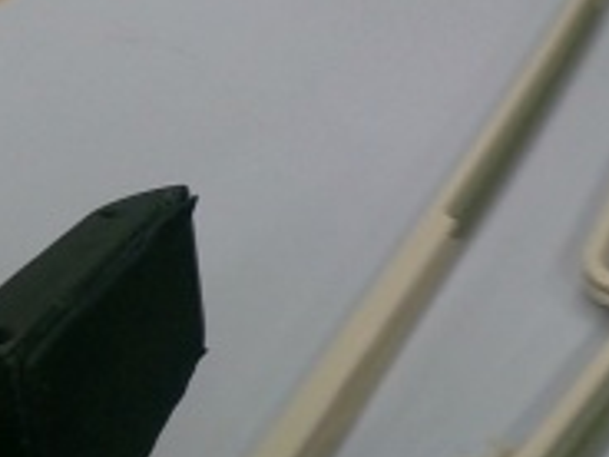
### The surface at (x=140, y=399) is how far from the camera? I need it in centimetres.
8.4

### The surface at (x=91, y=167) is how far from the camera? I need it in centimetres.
32.3

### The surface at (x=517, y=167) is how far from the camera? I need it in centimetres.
27.2

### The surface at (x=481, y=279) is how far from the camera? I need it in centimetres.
24.5

